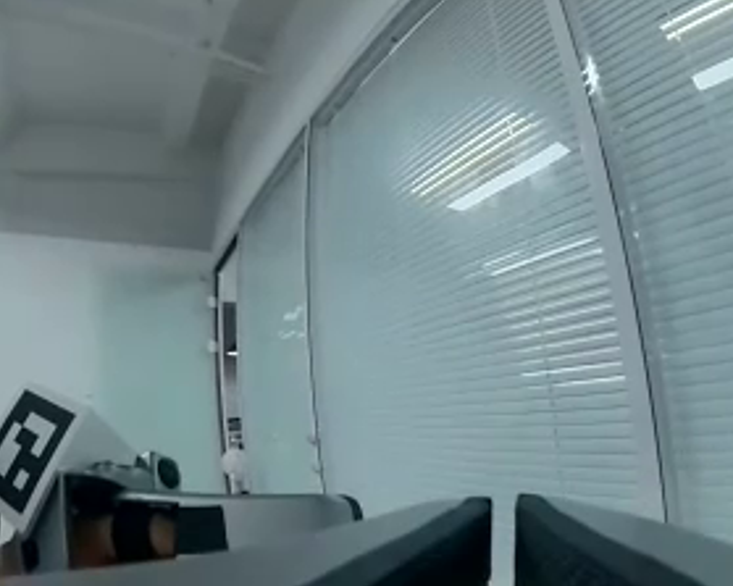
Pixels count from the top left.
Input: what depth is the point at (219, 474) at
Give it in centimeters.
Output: 266.4 centimeters
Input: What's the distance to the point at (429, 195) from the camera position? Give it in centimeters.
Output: 80.0 centimeters
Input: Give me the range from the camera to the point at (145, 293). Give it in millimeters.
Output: 2762 millimeters
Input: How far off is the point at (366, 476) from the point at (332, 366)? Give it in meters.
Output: 0.321 meters
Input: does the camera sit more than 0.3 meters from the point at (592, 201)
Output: yes
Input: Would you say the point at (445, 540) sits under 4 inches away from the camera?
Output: yes
